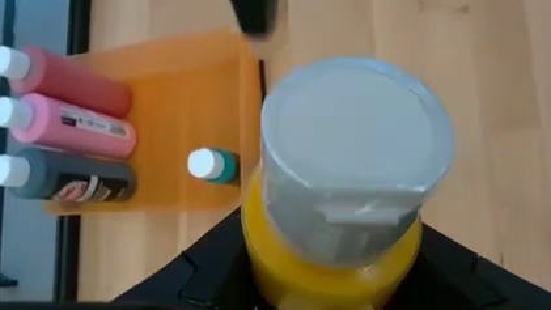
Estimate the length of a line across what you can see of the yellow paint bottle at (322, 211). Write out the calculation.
Real size ≈ 3.3 cm
Edge pixels: (249, 185), (418, 246)
Size in the image = √((418 - 249)² + (246 - 185)²) = 180 px
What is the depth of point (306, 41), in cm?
46.9
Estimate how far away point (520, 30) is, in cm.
39.6
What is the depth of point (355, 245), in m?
0.062
